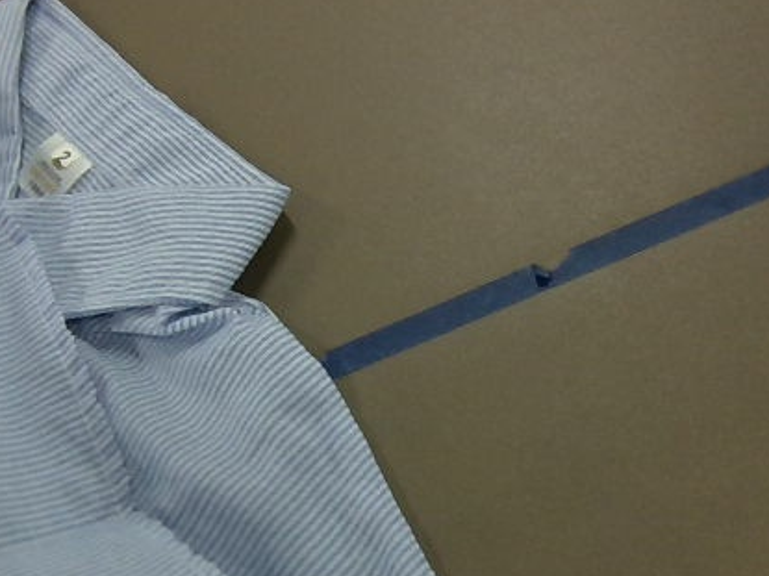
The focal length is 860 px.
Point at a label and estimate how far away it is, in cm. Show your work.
Location: (56, 165)
Edge pixels: (30, 194), (75, 144)
Size in pixels = √((75 - 30)² + (194 - 144)²) = 67 px
Real size ≈ 2.4 cm
Distance = focal length × real size / size in pixels = 860 × 2.4 / 67 = 30.8 cm
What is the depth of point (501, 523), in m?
0.223
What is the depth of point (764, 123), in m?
0.259
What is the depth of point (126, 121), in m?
0.309
